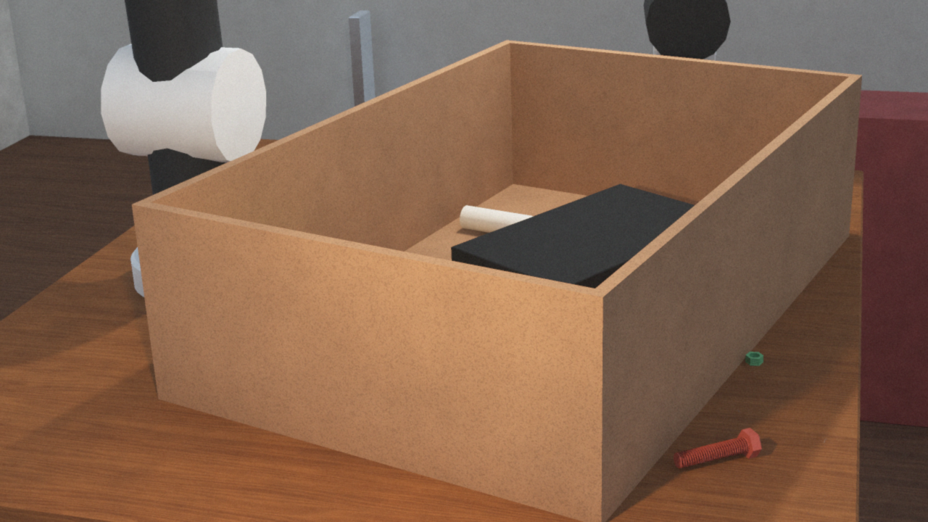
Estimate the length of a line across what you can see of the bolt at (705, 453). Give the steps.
Real size ≈ 6.8 cm
Endpoints: (674, 461), (760, 440)
Size in the image = √((760 - 674)² + (461 - 440)²) = 89 px
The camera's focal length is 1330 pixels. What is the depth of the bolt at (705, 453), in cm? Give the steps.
Depth = focal length × real size / size in the image = 1330 × 6.8 / 89 = 101.6 cm
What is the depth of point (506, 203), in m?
1.493
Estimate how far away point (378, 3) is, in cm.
444.6
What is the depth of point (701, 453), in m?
0.960
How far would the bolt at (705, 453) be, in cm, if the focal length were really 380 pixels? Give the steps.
Depth = focal length × real size / size in the image = 380 × 6.8 / 89 = 29.0 cm
